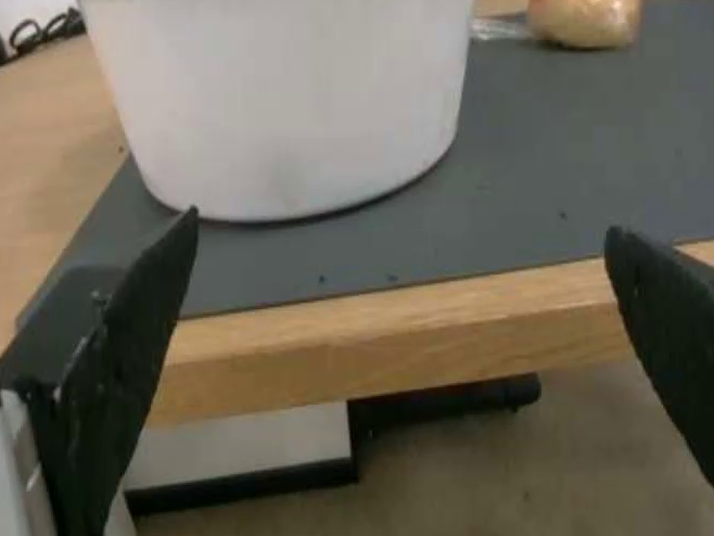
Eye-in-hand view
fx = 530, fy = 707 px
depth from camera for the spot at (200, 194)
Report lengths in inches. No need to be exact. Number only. 10
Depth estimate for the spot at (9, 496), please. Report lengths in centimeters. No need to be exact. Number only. 6
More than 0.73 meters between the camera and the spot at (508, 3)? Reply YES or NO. NO
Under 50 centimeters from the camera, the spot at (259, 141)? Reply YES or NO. YES
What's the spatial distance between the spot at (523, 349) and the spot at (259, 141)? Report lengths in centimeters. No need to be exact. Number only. 13
